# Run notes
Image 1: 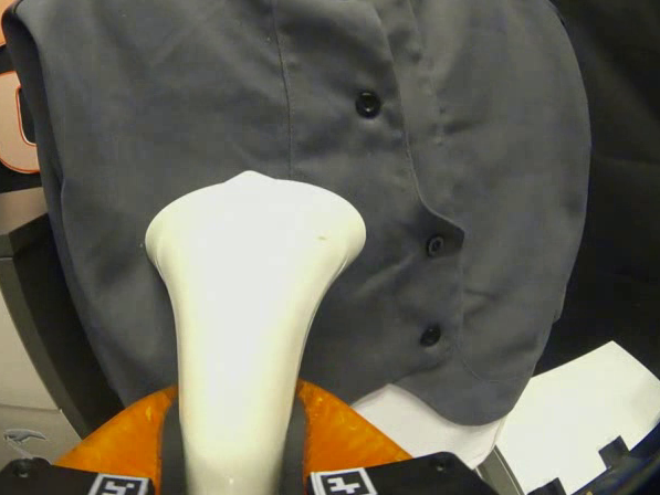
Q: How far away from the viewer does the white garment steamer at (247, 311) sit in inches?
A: Approximately 4.7 inches.
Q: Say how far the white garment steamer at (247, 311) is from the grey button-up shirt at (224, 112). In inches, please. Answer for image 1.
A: Approximately 5.3 inches.
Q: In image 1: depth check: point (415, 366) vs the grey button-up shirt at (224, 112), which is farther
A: Point (415, 366).
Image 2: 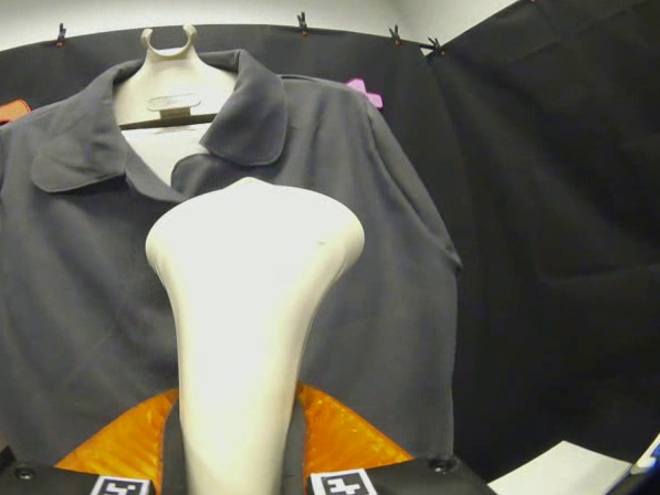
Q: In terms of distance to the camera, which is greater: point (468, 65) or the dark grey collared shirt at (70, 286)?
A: Point (468, 65).
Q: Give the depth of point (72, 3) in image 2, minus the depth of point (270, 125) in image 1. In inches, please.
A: 34.3 inches.
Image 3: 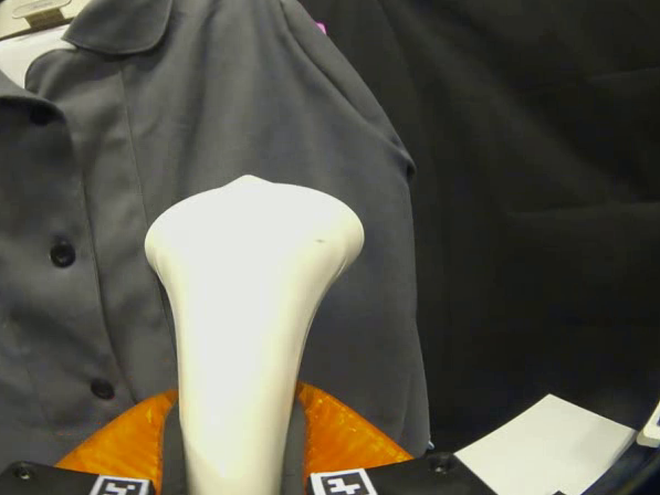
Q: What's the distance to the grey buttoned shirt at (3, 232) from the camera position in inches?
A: Approximately 5.5 inches.
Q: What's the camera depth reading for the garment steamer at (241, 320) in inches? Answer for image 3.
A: Approximately 4.5 inches.
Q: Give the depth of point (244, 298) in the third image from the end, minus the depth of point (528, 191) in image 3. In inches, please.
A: -28.9 inches.
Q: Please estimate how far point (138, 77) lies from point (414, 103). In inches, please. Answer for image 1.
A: Approximately 6.7 inches.
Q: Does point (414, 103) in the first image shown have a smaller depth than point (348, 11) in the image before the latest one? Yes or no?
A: Yes.
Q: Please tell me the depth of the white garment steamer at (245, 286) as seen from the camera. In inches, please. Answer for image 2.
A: Approximately 4.8 inches.
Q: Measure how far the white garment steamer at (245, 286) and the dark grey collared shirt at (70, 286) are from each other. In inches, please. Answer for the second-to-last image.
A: Approximately 7.6 inches.
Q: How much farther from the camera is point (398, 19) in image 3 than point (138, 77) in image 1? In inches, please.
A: 33.5 inches.
